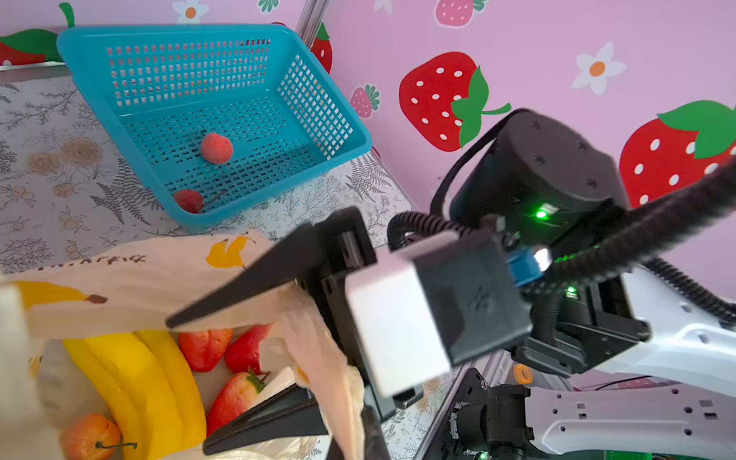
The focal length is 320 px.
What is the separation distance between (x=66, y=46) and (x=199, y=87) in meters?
0.181

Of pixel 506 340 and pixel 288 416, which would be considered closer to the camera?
pixel 506 340

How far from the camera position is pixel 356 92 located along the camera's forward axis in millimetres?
757

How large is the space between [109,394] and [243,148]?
1.209 ft

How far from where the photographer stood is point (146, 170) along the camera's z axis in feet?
1.093

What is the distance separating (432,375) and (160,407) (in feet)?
1.080

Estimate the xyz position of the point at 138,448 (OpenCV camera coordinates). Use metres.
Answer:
(-0.217, 0.192, 0.284)

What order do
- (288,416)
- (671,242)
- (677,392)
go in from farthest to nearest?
(677,392) → (288,416) → (671,242)

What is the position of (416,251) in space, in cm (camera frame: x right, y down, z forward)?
(1.3, 0.6, 8.9)

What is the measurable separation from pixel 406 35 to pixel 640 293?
1.936ft

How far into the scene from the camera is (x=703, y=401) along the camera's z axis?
30.3 centimetres

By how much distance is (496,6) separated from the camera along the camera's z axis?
1.750 ft

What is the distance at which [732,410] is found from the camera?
0.287 meters

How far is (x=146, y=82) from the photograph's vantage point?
0.448 meters

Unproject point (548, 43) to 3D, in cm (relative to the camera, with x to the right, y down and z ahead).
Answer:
(27.9, -27.1, 51.2)

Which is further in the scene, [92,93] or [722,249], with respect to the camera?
[722,249]

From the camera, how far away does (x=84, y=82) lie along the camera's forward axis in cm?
34.0

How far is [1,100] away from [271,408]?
20.30 inches

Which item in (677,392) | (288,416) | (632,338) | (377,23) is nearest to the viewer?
(288,416)

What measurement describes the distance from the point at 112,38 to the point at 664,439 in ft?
2.401

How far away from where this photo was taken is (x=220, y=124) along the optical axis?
1.745 feet

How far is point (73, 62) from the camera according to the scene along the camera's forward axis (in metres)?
0.344

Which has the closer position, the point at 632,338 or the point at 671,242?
the point at 671,242
